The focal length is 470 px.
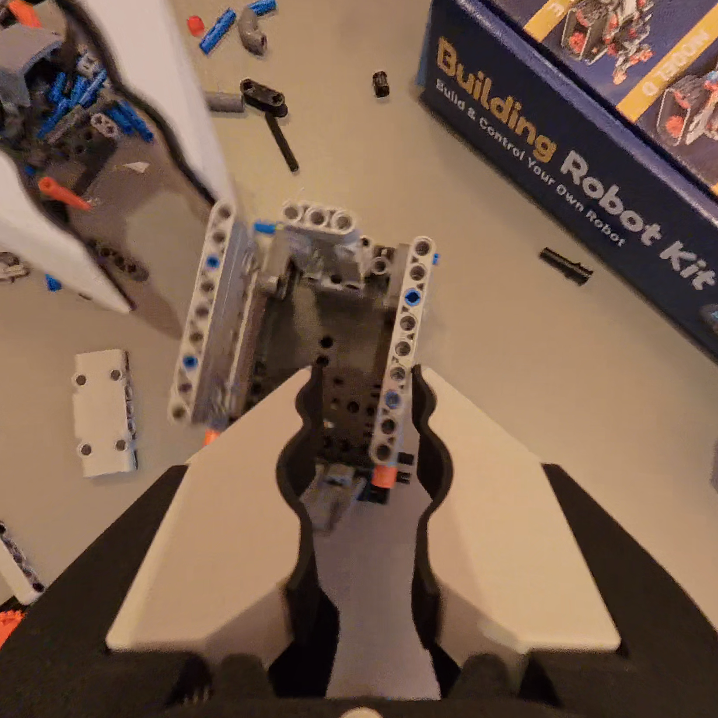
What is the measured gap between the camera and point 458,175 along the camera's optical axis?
234 mm

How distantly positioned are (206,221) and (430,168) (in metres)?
0.110

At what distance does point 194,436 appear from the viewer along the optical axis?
214 mm

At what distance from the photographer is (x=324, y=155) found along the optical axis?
0.241 metres

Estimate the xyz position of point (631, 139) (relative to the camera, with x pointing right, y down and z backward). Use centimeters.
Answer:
(9.3, -7.3, -16.9)

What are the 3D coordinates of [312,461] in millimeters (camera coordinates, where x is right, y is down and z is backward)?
(-11, 24, -106)

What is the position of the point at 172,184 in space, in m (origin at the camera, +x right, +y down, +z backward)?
(-0.091, -0.083, -0.243)

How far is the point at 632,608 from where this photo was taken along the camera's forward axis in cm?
6.2

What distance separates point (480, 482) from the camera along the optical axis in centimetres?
8.6

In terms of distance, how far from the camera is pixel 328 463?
16.8 centimetres

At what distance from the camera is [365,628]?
0.625 feet

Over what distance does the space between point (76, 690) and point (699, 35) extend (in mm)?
242

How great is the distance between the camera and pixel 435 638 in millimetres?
70

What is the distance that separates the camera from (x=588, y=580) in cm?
6.7
